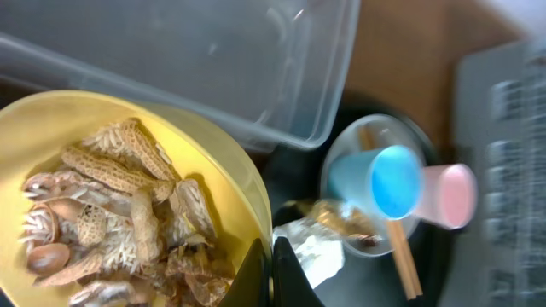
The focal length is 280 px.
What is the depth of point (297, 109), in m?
0.312
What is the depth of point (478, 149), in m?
0.450
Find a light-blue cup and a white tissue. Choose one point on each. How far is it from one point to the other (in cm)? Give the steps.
Light-blue cup: at (378, 186), depth ≈ 31.1 cm
White tissue: at (316, 242), depth ≈ 30.9 cm
Gap in the image plane ≈ 9.4 cm
Depth gap = 31.1 − 30.9 = 0.2 cm
Total distance = √(gap in the image plane² + depth gap²) = √(9.4² + 0.2²) = 9.4 cm
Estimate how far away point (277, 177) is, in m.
0.327
